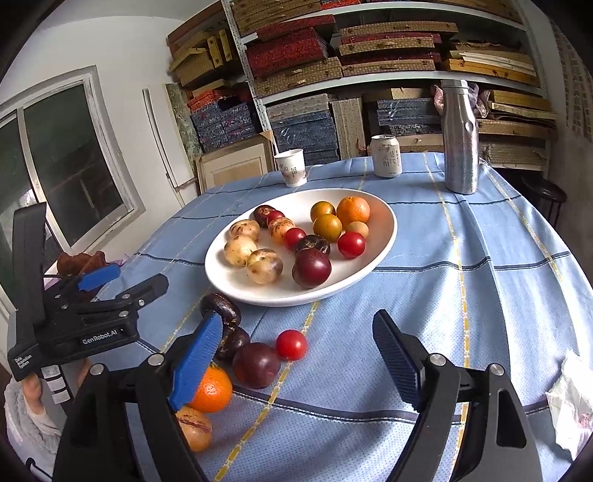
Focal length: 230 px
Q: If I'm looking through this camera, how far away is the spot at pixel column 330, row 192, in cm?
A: about 38.4 cm
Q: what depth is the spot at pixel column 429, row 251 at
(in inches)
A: about 9.6 in
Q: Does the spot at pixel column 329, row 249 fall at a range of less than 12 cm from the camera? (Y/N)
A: N
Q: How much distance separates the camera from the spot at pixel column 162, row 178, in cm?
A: about 136.5 cm
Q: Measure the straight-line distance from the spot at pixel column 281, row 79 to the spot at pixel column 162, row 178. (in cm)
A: about 102.1 cm
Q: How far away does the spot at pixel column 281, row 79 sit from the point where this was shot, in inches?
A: about 43.8 in
